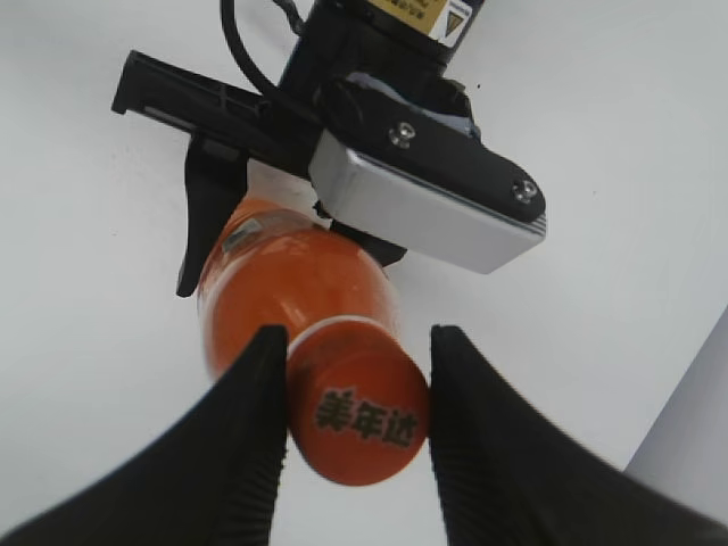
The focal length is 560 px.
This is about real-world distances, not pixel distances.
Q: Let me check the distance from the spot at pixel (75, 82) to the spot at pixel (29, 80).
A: ~2.3 centimetres.
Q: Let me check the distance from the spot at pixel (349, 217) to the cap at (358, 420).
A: ~7.7 centimetres.
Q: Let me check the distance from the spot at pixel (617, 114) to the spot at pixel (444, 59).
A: ~24.8 centimetres.
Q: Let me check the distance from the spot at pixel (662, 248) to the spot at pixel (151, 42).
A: ~41.9 centimetres.
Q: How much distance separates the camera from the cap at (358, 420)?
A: ~11.5 centimetres.
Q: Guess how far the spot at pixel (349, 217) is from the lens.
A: ~17.7 centimetres.
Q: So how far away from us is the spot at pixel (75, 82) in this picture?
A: ~32.0 centimetres.
